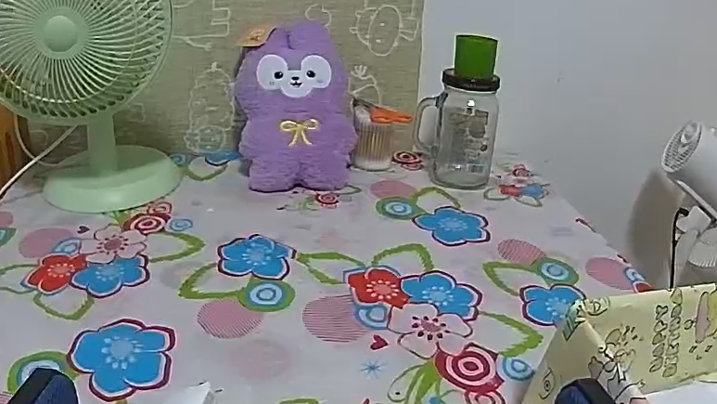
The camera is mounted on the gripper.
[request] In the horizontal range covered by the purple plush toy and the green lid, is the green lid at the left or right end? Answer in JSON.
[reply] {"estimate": "right"}
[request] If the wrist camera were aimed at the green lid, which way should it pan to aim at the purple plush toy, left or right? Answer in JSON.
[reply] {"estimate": "left"}
